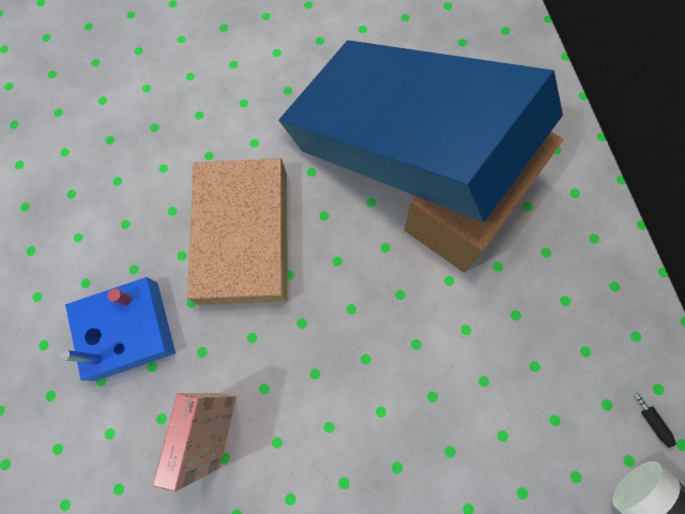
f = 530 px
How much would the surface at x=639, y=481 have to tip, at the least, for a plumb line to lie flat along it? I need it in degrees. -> 0
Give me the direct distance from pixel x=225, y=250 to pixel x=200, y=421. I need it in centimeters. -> 13.8
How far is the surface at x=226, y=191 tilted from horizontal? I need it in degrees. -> 0
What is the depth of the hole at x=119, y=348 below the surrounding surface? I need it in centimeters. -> 1.3
